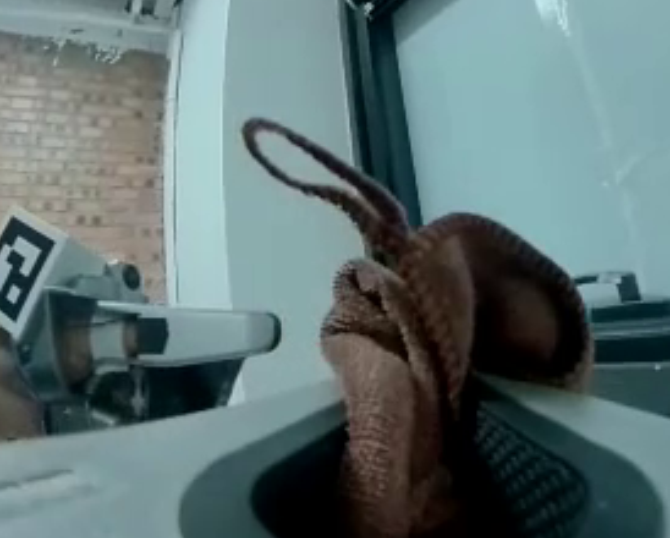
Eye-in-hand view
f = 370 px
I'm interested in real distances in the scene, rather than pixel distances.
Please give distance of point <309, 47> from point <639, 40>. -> Approximately 67.9 cm.
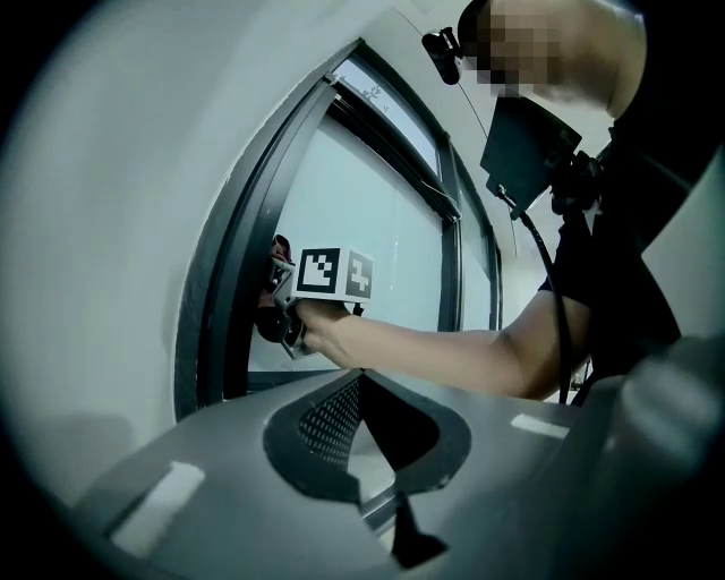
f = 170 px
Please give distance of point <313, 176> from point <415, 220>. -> Approximately 47.3 cm.
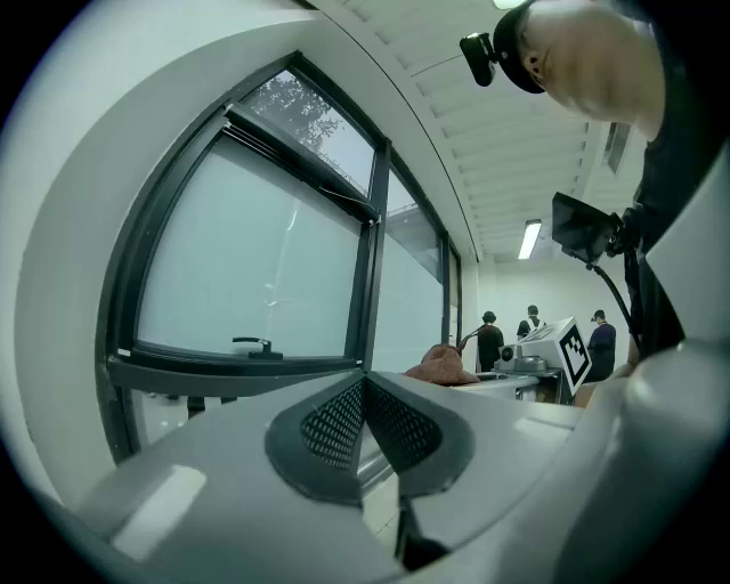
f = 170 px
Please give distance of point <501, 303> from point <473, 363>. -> Approximately 127.0 cm.
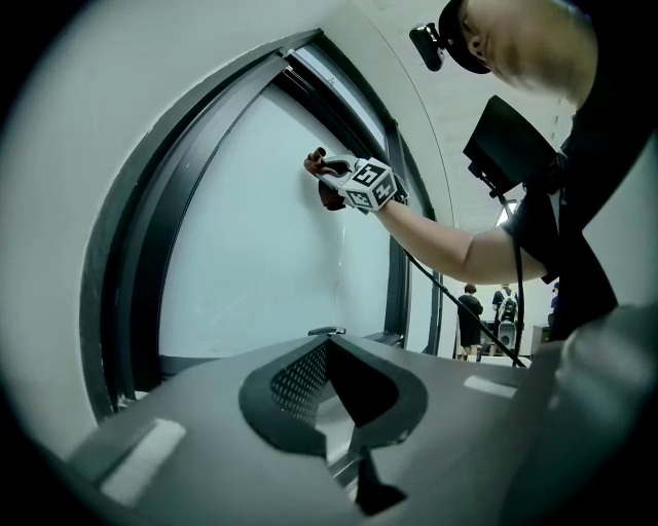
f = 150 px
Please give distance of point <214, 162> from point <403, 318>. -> Approximately 87.5 cm.
